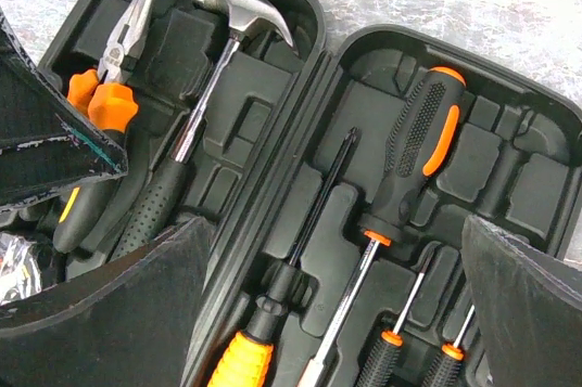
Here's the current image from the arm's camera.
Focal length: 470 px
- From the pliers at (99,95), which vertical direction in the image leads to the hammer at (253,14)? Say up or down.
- Up
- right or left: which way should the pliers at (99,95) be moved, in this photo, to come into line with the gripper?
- Right
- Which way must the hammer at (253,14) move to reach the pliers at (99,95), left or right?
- Left
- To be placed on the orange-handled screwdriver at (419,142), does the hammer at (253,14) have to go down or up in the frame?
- Down
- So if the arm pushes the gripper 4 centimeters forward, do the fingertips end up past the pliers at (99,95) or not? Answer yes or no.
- No
